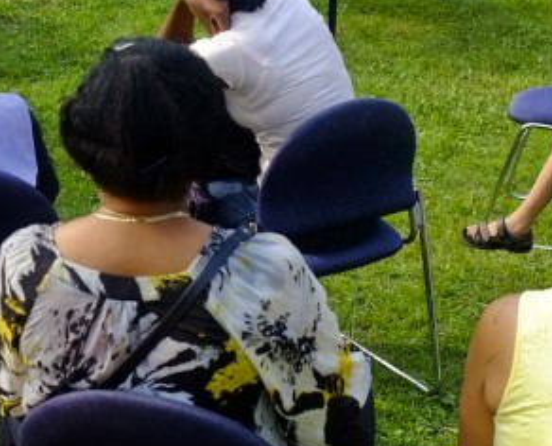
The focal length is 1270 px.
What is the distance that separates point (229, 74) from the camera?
394 cm

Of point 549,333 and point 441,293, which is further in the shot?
point 441,293

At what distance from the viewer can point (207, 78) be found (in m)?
2.47

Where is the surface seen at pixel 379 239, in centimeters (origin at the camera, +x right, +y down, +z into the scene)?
(31, 5, 385)

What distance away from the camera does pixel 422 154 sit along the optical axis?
592 centimetres

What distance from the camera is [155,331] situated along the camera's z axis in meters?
2.25

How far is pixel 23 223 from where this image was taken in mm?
3166

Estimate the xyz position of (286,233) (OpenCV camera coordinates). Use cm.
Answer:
(3, 3, 362)

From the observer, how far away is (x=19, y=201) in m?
3.13

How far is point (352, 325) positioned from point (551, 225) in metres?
1.25

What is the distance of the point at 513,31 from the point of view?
794 cm

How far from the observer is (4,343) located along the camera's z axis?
2385 mm

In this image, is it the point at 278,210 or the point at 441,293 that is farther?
the point at 441,293

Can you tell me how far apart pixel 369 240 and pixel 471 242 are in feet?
4.35

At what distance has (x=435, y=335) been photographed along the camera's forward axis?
13.2 feet

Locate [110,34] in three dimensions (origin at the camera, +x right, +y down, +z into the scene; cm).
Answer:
(-98, -111, 737)

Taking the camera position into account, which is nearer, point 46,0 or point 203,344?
point 203,344

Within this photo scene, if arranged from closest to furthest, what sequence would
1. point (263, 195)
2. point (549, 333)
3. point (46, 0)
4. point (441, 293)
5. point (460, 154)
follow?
point (549, 333) → point (263, 195) → point (441, 293) → point (460, 154) → point (46, 0)

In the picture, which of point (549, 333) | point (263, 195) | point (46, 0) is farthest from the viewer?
point (46, 0)

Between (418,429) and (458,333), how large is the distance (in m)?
0.65

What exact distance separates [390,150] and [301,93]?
0.41 meters

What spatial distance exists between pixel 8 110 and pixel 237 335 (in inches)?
64.1

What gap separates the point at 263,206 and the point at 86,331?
1.40m
